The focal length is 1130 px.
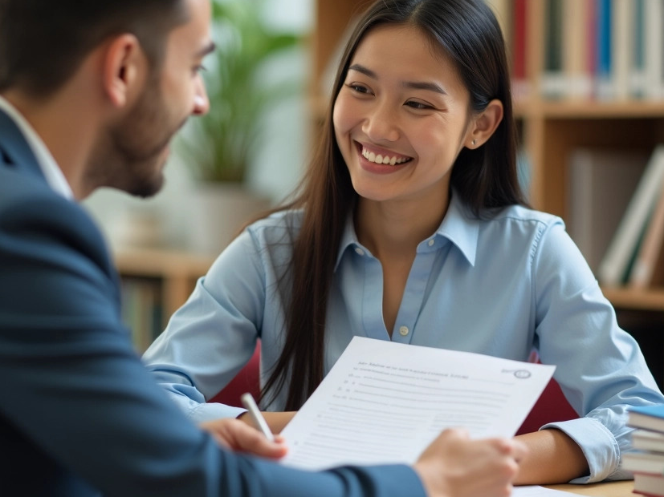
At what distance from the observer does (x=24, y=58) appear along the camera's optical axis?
1158 mm

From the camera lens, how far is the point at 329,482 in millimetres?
1111

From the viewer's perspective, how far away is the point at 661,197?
9.46 feet

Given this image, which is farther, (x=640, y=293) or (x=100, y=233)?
(x=640, y=293)

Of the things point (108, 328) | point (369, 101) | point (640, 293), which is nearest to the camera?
point (108, 328)

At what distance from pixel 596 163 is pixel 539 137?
17cm

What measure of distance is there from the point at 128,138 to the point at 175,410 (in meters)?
0.32

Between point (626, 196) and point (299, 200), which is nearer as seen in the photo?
point (299, 200)

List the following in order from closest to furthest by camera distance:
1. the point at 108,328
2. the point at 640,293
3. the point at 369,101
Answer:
the point at 108,328 → the point at 369,101 → the point at 640,293

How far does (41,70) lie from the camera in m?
1.16

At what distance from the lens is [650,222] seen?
2922 millimetres

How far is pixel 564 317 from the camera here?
179 centimetres

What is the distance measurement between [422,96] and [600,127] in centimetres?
142

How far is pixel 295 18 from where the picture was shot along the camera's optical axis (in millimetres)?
4198

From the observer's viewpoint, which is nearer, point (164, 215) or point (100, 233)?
point (100, 233)

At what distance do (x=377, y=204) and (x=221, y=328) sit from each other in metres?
0.36

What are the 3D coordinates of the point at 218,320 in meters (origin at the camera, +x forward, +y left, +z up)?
(1.83, 0.18, -0.12)

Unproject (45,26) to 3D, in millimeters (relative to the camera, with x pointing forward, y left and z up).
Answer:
(1143, 292, 227)

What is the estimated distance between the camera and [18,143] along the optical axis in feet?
3.79

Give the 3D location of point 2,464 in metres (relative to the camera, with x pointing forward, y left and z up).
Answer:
(1.06, 0.31, -0.20)

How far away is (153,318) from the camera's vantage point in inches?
155

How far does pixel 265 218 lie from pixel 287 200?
10cm

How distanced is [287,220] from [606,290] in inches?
48.0
